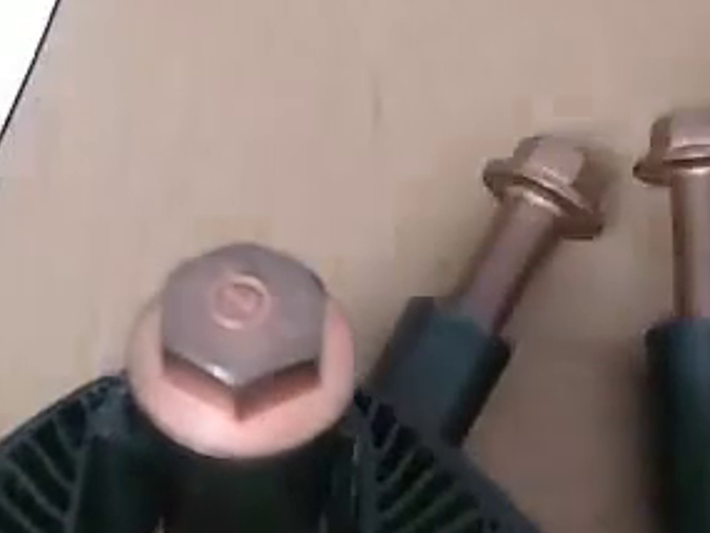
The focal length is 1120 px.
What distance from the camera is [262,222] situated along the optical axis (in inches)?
7.49

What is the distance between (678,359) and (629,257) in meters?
0.022

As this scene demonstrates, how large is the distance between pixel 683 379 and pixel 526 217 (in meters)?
0.035

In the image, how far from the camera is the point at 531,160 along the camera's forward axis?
18.3cm

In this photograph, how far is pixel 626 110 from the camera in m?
0.202

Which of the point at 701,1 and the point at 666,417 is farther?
the point at 701,1

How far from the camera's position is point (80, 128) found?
190 mm

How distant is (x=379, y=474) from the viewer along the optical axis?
0.365 feet

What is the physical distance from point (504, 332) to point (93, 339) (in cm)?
6.8

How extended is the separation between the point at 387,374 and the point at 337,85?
5.4 cm

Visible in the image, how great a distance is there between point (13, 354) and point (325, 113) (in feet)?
0.218

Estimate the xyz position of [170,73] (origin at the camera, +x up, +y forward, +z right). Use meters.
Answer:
(0.034, 0.193, -0.032)

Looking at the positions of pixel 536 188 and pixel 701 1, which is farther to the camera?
pixel 701 1

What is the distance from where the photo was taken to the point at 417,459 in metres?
0.113

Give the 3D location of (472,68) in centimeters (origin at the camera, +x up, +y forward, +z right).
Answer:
(3.5, 20.0, 2.1)

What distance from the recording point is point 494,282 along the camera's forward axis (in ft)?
0.588

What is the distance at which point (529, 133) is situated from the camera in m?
0.199

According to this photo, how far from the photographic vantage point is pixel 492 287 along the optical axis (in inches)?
7.03

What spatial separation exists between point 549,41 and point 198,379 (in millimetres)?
124

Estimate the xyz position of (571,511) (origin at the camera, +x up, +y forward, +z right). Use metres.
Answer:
(-0.040, 0.186, 0.035)
